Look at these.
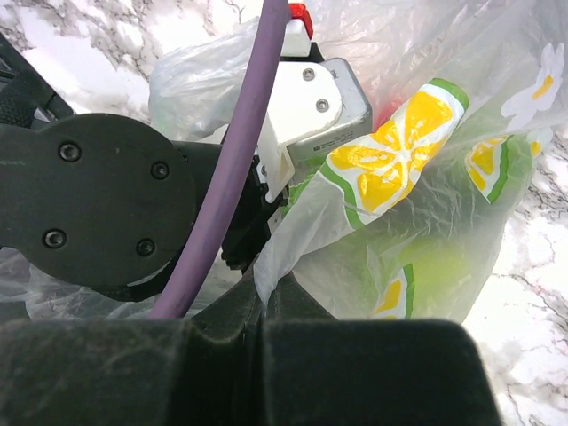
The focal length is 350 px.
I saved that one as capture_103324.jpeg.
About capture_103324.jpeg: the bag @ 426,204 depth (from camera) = 0.300 m.
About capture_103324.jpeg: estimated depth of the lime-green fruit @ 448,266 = 0.303 m.
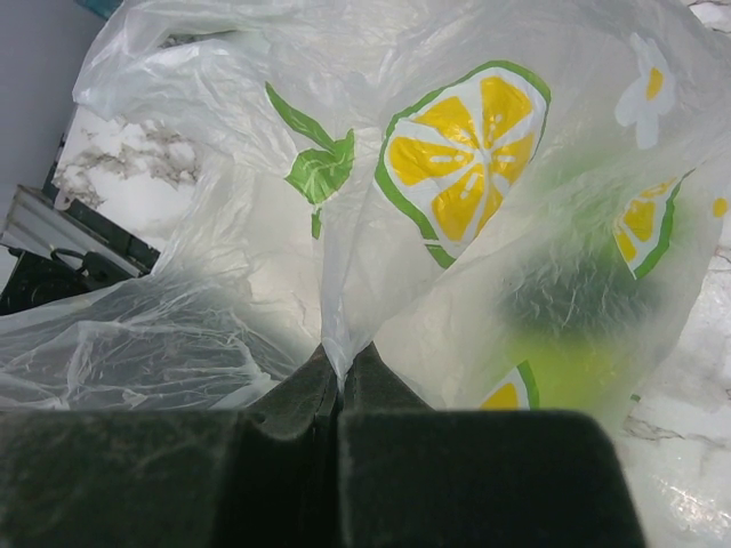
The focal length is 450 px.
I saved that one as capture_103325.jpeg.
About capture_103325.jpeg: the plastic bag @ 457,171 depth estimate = 0.123 m.
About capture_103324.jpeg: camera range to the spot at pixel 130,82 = 0.391 m.
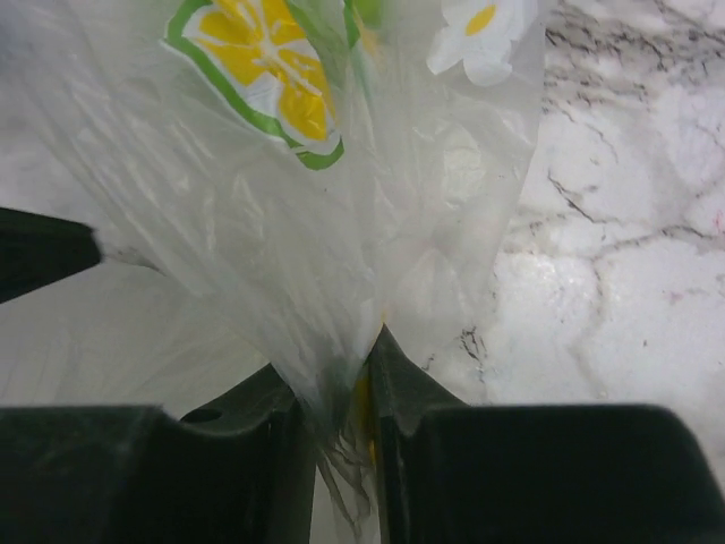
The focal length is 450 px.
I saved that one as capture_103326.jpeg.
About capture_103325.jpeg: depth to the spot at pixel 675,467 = 0.286 m.
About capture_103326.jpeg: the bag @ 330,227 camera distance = 0.179 m.
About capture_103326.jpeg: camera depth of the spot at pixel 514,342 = 0.178 m.
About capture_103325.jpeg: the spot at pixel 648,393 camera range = 0.295 m.
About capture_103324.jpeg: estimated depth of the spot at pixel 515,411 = 0.309 m.
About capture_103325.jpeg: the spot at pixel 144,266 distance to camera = 0.513 m.
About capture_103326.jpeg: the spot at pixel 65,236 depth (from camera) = 0.101 m.
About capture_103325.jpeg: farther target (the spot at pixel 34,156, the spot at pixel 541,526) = The spot at pixel 34,156.
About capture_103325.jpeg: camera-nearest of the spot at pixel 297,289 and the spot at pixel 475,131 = The spot at pixel 475,131.
